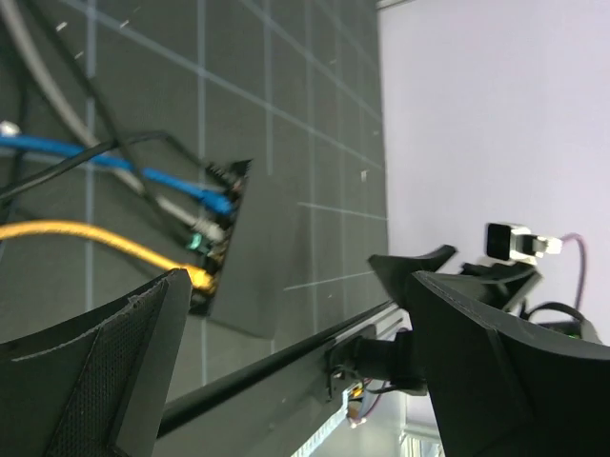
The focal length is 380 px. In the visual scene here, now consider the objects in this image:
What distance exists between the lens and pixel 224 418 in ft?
1.154

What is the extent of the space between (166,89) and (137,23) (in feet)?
0.166

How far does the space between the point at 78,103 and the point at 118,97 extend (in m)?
0.032

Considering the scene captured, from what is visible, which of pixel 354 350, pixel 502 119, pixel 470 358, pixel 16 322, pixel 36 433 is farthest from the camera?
pixel 502 119

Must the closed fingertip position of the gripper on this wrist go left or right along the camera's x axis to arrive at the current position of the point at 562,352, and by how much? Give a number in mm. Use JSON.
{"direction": "right", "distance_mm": 47}

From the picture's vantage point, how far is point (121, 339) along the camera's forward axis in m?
0.093

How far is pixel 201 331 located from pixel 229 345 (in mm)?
42

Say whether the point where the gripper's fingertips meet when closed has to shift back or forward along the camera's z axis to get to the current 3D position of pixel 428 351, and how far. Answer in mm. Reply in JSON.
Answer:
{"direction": "back", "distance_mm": 25}

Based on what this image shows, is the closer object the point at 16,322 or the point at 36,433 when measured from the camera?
the point at 36,433

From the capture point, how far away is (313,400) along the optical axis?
0.496 meters

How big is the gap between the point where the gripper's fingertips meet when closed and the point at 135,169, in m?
0.177

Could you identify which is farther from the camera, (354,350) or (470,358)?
(354,350)

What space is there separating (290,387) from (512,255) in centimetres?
29.5

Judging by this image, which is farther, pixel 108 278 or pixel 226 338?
pixel 226 338

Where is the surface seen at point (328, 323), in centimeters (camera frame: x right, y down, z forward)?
(3.3, 13.7, 55.4)

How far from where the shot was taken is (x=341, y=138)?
0.621 meters

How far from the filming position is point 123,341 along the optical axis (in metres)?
0.094

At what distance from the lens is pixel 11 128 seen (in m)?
0.210

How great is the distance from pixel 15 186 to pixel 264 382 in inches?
11.88

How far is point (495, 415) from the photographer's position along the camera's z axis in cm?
8.3

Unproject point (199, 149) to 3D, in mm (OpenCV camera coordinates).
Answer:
(-97, -74, 339)

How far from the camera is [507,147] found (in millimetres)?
753

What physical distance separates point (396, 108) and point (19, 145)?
786 mm

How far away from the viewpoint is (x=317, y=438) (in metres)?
0.501

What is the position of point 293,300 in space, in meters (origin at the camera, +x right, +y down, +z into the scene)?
(-0.016, 0.088, 0.470)

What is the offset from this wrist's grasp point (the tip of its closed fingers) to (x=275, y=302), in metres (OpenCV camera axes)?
(-0.028, 0.057, 0.241)

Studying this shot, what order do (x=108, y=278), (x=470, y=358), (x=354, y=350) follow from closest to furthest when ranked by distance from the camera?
(x=470, y=358) < (x=108, y=278) < (x=354, y=350)
